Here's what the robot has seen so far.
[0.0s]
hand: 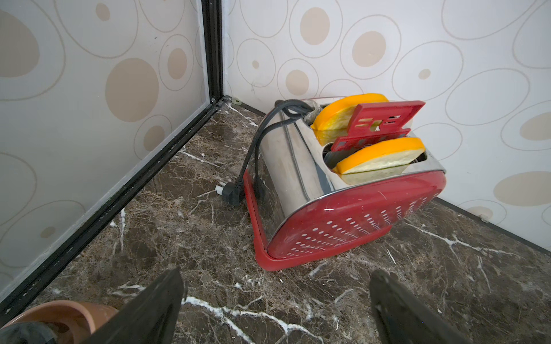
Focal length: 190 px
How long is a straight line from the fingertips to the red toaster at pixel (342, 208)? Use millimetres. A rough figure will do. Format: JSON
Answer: {"value_mm": 119}
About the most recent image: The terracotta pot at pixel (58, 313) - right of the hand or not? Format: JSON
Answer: {"value": false}
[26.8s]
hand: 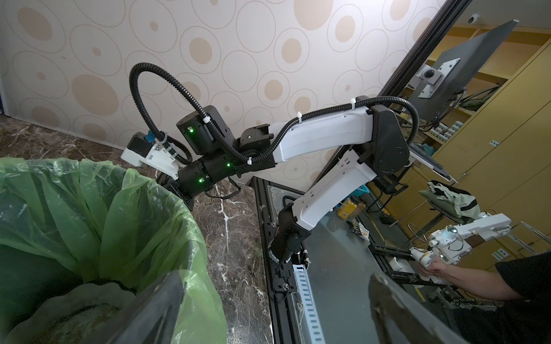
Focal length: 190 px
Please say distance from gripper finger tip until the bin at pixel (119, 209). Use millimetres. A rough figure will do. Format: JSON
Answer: {"value_mm": 216}
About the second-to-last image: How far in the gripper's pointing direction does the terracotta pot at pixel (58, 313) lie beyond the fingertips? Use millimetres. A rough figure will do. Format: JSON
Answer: {"value_mm": 42}
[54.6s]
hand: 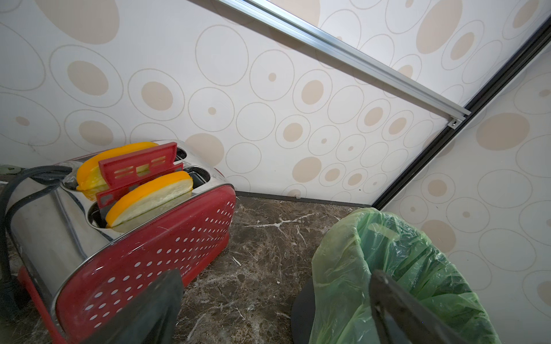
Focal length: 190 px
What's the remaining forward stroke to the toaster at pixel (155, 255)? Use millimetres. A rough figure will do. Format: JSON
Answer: {"value_mm": 101}
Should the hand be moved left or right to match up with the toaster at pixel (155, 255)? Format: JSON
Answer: {"value": "left"}
